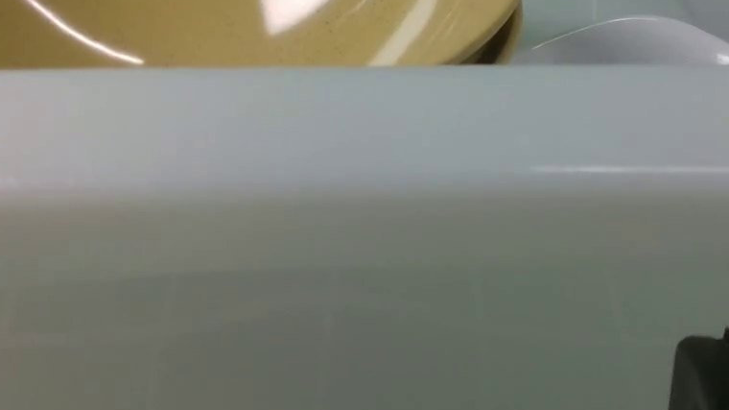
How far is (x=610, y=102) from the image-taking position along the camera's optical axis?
5.33 inches

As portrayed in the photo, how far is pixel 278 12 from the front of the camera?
0.348m

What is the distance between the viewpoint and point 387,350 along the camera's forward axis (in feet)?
0.576

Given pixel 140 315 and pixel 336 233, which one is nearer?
pixel 336 233

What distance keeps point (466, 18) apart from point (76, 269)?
0.174 m

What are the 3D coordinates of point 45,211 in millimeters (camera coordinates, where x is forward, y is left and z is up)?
(131, 46, -1)

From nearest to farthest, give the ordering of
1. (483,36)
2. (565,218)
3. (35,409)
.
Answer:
(565,218) → (35,409) → (483,36)

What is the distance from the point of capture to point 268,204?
12.8 centimetres

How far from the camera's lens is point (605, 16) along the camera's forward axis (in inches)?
17.76

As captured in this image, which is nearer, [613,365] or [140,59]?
[613,365]

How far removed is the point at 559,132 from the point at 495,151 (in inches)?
0.44

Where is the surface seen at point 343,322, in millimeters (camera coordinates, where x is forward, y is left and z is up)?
(166, 4, -22)

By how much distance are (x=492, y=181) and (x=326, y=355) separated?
67mm

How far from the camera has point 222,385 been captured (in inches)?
7.28

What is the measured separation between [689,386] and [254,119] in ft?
0.241

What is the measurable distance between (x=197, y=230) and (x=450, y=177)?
0.039m

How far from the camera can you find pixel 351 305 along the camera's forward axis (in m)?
0.161

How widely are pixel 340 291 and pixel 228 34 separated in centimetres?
20.9

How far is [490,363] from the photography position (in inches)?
7.11

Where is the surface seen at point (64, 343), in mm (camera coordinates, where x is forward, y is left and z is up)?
(170, 56, -26)

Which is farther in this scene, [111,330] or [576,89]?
[111,330]

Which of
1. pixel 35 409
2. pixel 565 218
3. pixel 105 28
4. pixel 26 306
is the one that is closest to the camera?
pixel 565 218

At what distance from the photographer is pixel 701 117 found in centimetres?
13.3
